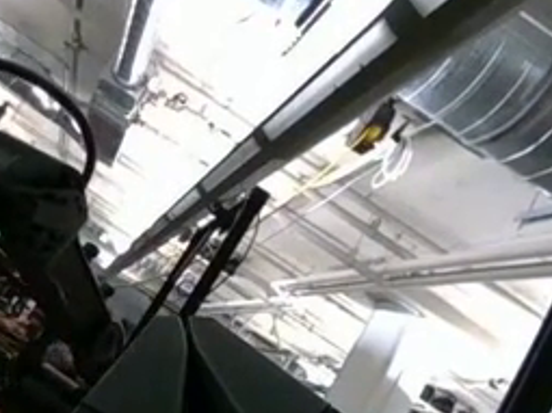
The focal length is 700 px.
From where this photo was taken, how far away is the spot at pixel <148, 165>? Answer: 4.80 meters
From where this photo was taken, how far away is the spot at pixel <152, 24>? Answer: 3.40 meters
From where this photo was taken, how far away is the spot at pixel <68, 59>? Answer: 4.49 meters
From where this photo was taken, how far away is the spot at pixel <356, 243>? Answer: 4.76 meters
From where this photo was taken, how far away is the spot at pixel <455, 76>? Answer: 2.25 meters
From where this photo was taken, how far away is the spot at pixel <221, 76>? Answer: 3.66 meters
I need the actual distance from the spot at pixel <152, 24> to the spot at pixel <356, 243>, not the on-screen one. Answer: 2.08 meters
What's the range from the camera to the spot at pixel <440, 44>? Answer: 1.80 meters
